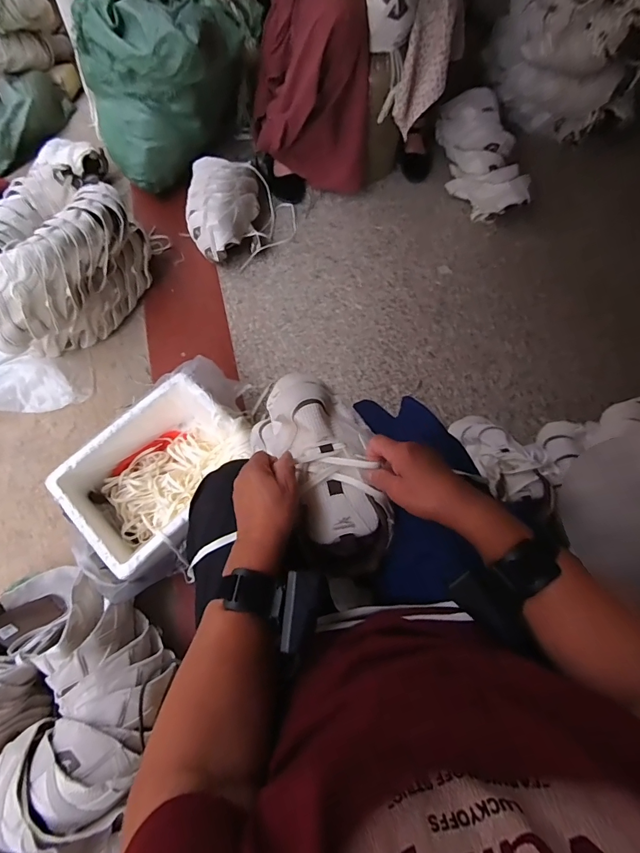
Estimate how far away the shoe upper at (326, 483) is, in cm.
50.8
